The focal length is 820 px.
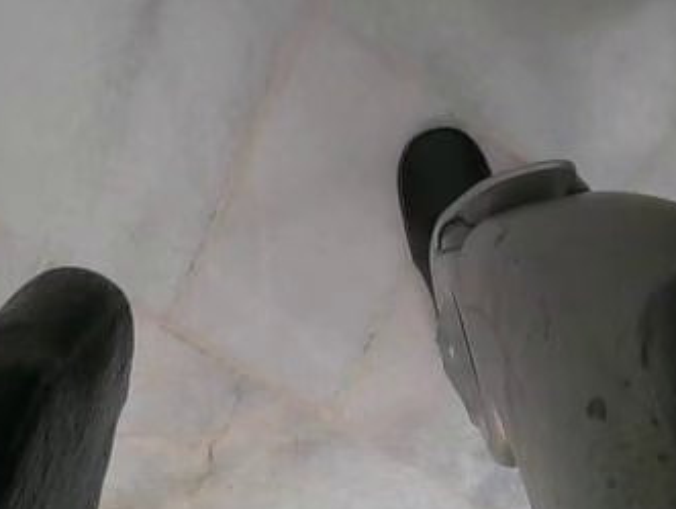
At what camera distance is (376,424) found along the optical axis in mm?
617

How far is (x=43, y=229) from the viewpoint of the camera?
60.5 cm

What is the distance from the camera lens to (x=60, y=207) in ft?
1.973

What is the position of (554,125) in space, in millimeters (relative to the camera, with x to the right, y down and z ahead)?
(153, -90, 579)

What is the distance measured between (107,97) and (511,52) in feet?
0.943

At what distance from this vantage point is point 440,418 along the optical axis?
61.3 centimetres

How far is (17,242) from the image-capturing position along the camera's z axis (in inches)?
23.92

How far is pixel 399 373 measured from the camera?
2.000 feet

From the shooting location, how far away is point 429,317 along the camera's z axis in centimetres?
60.1

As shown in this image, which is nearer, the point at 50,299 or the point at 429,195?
the point at 50,299

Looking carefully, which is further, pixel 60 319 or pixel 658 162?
pixel 658 162

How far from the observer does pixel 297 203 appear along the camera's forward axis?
59.4 centimetres

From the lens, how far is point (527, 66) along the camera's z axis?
57.3cm

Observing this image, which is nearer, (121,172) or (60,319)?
(60,319)

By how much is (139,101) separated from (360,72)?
15.8 cm

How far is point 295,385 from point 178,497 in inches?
5.12

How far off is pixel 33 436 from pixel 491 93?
542 mm

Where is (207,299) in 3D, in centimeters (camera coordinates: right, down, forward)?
(-9.6, 3.4, 60.9)

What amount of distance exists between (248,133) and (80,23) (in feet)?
0.462

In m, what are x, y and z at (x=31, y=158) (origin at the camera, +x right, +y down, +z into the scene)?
(-0.223, -0.070, 0.596)
